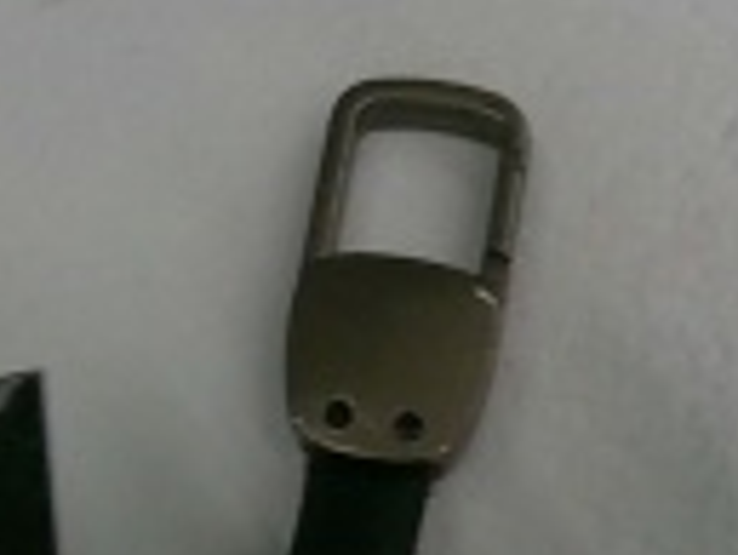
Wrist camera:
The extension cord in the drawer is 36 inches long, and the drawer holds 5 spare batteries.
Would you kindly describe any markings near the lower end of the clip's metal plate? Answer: There are two small, dark, round spots side by side.
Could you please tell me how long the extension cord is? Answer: 36 inches
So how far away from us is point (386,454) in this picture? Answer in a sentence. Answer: In this image, the depth of point (386,454) is roughly 113 mm.
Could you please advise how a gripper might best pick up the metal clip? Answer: Grip its solid plate from both sides.
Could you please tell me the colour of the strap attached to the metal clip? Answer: The strap looks black.
